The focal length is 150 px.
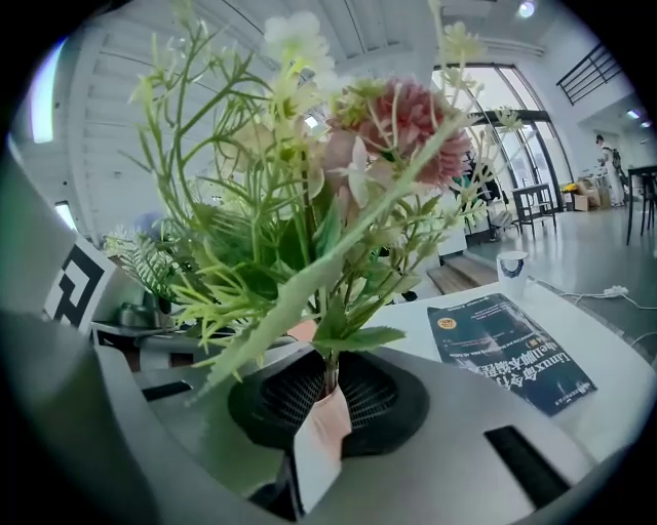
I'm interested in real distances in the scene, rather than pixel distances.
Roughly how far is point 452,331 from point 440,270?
2569 millimetres

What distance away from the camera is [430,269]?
8.059 ft

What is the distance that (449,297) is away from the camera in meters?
0.331

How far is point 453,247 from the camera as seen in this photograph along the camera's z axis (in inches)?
88.34

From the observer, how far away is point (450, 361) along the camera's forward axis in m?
0.152

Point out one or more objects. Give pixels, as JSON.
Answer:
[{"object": "single green stem", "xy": [331, 371]}, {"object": "pink bloom", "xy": [407, 129]}]

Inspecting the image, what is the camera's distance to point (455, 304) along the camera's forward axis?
0.277 meters

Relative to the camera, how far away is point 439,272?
7.087ft

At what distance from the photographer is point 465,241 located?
2148mm

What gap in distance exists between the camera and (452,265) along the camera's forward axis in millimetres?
2122

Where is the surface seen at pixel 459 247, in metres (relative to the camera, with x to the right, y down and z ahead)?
(2.215, -0.253, 2.204)

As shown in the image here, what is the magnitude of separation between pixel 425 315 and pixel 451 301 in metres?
0.084

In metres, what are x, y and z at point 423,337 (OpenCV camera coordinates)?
(0.158, 0.128, 0.224)
